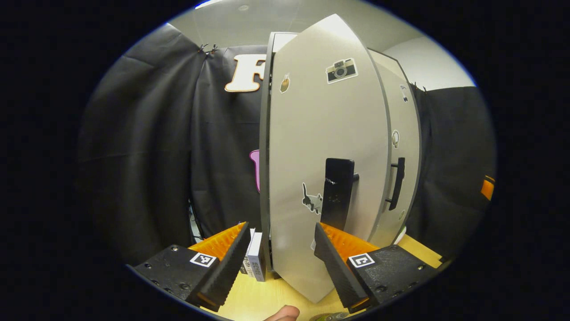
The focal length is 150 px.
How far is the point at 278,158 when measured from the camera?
28.0 cm

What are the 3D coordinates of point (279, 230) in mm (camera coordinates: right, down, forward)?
(-11, 179, 296)

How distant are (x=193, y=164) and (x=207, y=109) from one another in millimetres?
314

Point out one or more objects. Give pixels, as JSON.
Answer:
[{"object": "wooden table", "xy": [267, 294]}, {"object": "black handle", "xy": [337, 194]}]

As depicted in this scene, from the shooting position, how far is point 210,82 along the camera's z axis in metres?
0.574

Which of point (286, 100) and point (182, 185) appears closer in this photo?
point (286, 100)

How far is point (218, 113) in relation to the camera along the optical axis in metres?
0.605

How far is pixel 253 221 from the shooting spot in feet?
2.304

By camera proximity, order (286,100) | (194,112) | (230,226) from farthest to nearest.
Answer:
(230,226) → (194,112) → (286,100)

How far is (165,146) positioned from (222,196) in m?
0.388

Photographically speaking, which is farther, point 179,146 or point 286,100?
point 179,146

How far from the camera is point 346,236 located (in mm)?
102

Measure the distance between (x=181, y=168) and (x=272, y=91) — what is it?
530 mm

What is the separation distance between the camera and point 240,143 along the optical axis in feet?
2.128

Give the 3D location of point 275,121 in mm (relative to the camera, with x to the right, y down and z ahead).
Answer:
(-18, -98, 283)

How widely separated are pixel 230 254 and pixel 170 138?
605mm

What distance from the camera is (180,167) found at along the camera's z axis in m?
0.508

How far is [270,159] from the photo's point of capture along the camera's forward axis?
0.309 meters
